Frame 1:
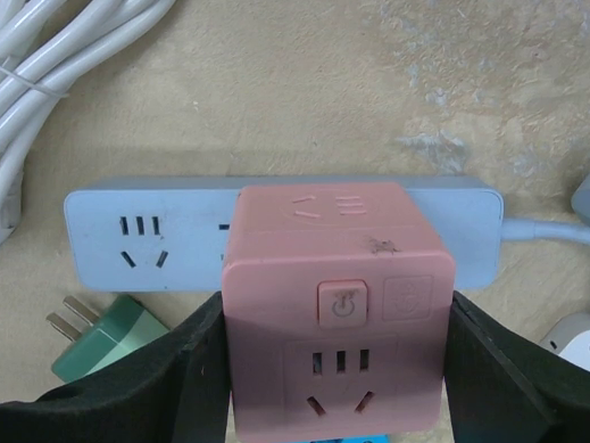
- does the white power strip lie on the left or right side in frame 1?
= left
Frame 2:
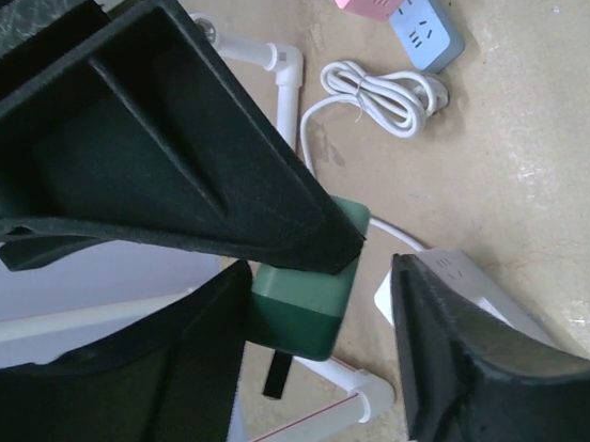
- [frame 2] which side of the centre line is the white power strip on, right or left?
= right
